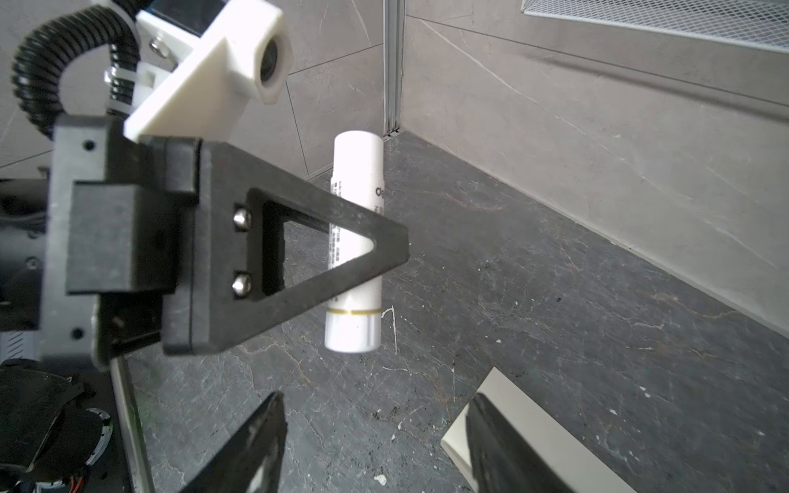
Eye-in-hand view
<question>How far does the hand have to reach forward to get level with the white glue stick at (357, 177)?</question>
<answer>59 millimeters</answer>
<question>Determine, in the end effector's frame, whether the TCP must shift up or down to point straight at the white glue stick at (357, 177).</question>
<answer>up</answer>
